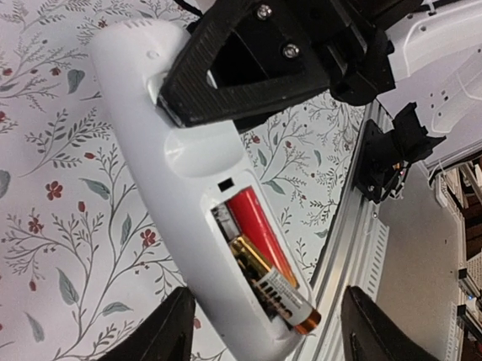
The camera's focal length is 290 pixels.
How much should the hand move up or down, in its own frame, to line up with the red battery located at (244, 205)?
You'd move 3.0 centimeters up.

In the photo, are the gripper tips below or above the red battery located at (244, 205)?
The gripper tips appear below the red battery located at (244, 205) in the photo.

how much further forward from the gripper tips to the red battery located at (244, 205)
1.9 centimeters from the fingertips.

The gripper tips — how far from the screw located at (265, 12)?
Distance is 11.6 centimeters.

